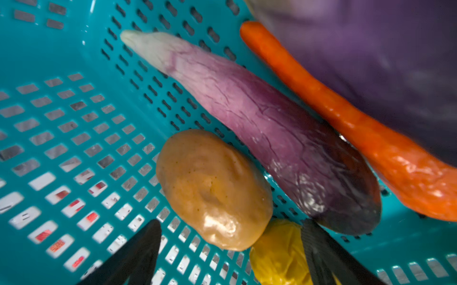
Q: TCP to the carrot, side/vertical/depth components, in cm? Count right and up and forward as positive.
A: 5.5, 6.1, 0.8
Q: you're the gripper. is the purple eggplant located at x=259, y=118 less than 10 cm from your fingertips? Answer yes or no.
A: Yes
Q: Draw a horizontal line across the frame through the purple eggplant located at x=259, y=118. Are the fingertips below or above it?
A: Below
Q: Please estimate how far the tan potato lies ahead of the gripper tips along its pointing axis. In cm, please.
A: 0.7
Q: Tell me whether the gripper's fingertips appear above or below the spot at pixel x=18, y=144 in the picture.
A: Below
